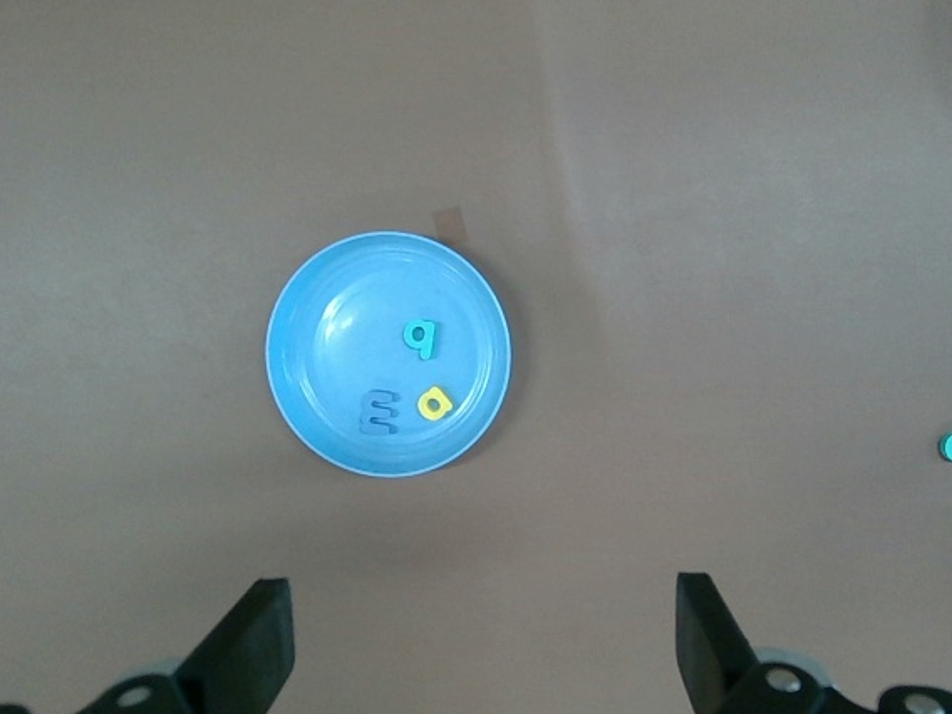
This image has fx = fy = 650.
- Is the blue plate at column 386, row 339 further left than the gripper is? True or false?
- True
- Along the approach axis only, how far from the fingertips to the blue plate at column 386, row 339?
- Approx. 38.0 centimeters
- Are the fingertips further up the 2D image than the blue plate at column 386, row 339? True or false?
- False
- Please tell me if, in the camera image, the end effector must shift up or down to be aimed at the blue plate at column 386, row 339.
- Up
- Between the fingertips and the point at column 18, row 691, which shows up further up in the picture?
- The fingertips
